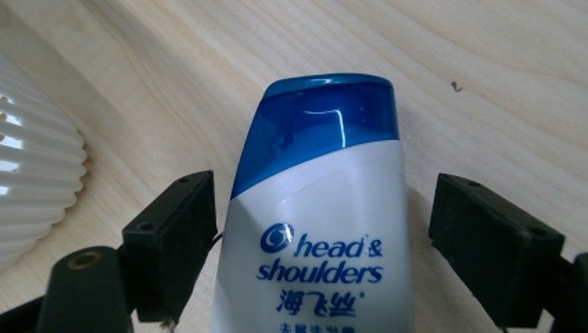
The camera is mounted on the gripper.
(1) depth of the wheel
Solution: wheel not visible
